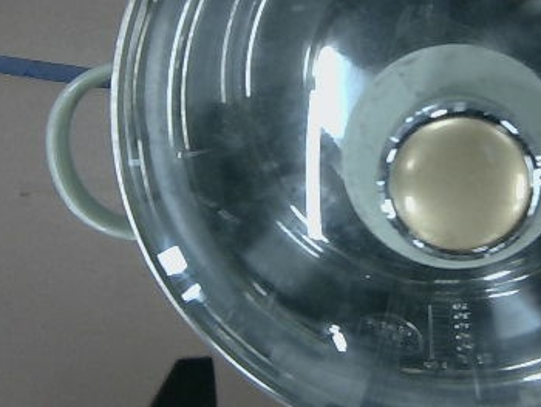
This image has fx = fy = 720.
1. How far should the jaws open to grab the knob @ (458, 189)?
0.038 metres
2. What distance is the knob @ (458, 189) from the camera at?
0.191 metres
